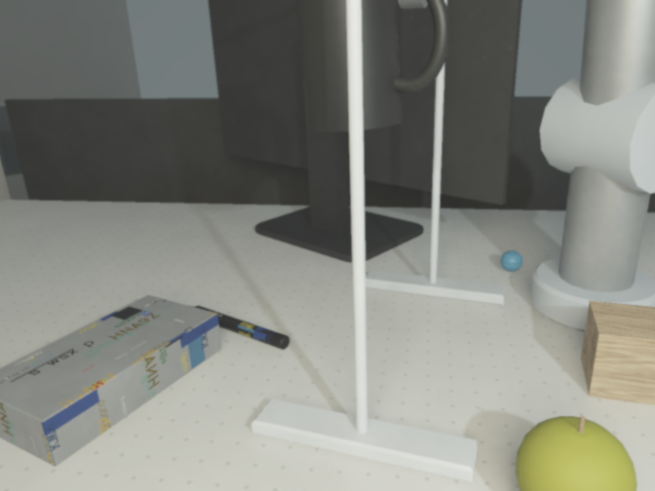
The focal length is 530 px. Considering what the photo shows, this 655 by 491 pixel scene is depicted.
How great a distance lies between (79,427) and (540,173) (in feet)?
2.69

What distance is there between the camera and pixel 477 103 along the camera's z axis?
592 mm

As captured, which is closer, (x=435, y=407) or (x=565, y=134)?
(x=435, y=407)

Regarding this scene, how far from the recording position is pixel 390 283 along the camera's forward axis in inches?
23.89

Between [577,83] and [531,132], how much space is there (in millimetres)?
429

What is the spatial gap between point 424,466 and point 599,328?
17.6 centimetres

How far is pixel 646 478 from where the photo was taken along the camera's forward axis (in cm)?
33.4

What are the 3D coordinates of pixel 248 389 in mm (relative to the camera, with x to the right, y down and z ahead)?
(-66, 120, 450)

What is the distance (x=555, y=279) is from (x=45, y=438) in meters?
0.47

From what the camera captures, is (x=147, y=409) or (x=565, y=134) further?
(x=565, y=134)

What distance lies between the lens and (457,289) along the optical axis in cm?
58.0

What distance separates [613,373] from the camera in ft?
1.32

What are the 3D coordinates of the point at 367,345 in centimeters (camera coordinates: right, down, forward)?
(3.9, 9.5, 50.4)

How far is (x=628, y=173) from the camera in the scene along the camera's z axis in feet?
1.45

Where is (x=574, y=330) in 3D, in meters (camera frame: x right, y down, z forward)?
(0.244, 0.084, 0.510)

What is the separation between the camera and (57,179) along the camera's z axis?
111.4 cm

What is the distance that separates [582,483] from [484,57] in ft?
1.46

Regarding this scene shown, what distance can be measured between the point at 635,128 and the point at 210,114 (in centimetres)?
76.4

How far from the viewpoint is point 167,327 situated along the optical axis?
47.5 centimetres

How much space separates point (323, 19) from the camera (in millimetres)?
328
